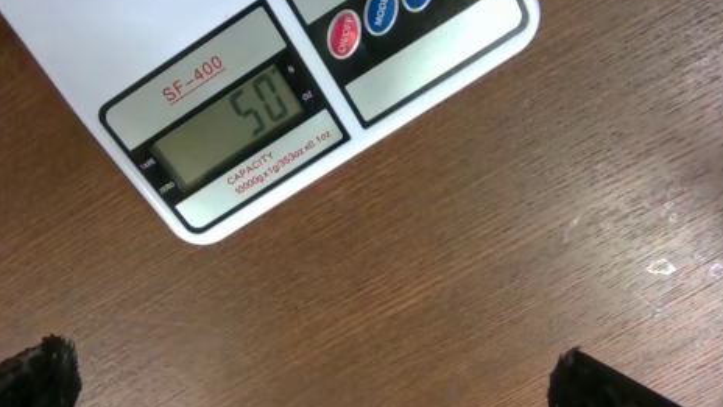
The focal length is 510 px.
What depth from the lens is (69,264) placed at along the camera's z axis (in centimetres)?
19.7

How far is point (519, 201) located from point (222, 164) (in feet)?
0.395

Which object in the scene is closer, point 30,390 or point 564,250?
point 30,390

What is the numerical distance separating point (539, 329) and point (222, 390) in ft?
0.468

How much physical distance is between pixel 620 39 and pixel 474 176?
76 mm

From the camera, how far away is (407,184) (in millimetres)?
205

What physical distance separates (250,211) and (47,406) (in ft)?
0.342

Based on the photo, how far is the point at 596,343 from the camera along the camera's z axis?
23.5cm

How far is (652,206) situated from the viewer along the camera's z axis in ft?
0.723

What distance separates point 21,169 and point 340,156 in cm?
12.4

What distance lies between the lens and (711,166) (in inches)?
8.62

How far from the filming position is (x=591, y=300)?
229 millimetres

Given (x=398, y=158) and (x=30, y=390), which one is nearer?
(x=30, y=390)

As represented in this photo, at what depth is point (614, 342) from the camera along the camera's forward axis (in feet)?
0.775

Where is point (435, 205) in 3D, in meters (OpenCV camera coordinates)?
(0.030, 0.000, 0.209)

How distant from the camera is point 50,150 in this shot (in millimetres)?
185

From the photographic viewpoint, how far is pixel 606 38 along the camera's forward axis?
7.85 inches

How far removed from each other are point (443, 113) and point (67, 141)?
5.71 inches

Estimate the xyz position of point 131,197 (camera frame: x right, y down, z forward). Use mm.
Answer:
(-91, -3, 193)

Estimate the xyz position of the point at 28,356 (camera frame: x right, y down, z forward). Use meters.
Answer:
(-0.057, 0.026, 0.082)

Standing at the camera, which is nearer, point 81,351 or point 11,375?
point 11,375

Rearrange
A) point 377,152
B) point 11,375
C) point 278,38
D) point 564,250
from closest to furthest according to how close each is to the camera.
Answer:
point 11,375 → point 278,38 → point 377,152 → point 564,250

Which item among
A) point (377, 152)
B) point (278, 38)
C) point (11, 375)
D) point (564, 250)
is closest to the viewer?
point (11, 375)
